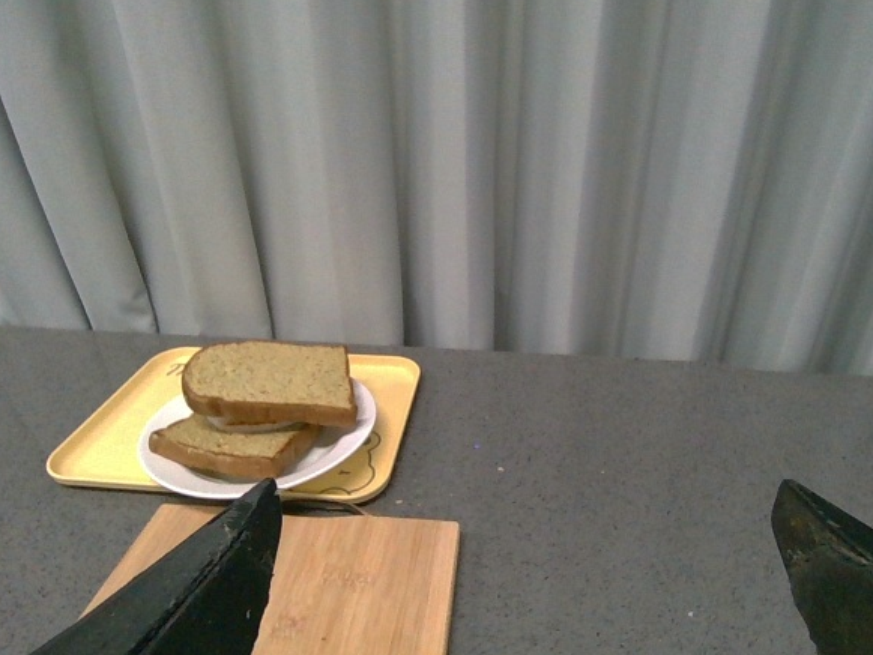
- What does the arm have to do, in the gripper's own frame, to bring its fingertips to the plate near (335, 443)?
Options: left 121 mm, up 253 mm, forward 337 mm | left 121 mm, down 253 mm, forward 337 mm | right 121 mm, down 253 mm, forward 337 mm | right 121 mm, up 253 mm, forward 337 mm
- left 121 mm, down 253 mm, forward 337 mm
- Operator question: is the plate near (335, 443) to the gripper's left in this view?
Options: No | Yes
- Yes
